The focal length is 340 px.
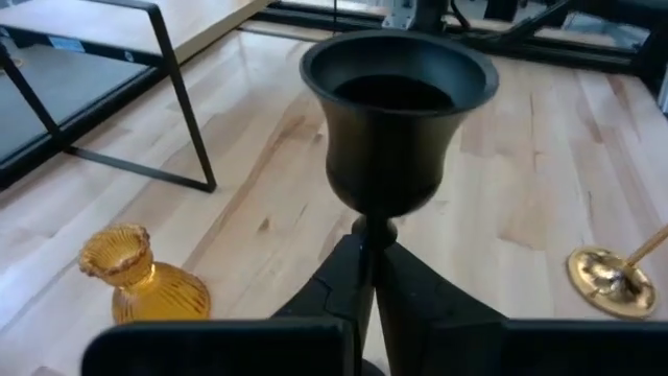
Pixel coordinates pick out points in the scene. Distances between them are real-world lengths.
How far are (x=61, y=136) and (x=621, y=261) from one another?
601 mm

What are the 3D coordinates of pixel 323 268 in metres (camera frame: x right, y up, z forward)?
(-0.003, -0.018, 0.080)

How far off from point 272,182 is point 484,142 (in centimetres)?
27.0

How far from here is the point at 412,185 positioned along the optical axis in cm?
8.2

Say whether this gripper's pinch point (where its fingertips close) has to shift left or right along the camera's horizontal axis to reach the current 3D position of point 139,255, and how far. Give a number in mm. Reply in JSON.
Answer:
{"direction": "left", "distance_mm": 129}

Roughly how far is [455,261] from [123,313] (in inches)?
10.34

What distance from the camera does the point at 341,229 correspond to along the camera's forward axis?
32.7 centimetres

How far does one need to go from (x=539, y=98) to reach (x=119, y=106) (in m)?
0.60

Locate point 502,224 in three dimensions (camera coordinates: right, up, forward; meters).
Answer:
(0.165, -0.033, 0.336)

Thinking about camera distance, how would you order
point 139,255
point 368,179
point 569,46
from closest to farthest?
point 368,179 < point 139,255 < point 569,46

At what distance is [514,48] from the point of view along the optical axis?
23.20 inches

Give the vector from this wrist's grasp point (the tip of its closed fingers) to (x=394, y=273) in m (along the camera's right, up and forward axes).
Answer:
(0.003, 0.000, -0.030)

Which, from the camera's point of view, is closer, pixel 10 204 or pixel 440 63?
pixel 440 63

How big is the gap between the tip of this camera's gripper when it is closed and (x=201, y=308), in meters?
0.20

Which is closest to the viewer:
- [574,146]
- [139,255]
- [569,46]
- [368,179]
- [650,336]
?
[650,336]

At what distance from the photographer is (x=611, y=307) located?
273 mm

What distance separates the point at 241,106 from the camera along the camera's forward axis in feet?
1.55

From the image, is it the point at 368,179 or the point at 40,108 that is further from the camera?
the point at 40,108

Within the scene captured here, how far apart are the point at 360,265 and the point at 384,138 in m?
0.03

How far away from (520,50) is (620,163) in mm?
281

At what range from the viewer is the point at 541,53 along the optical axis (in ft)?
1.90

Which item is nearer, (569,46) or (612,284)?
(612,284)

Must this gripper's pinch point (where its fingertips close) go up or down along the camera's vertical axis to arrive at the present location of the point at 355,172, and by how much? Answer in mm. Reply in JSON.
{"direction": "up", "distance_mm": 23}

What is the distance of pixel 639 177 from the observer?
0.39 m

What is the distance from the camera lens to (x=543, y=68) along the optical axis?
575 mm

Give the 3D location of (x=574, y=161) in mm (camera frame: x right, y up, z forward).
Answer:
(288, 36, 406)

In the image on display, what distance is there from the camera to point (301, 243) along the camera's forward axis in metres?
0.31
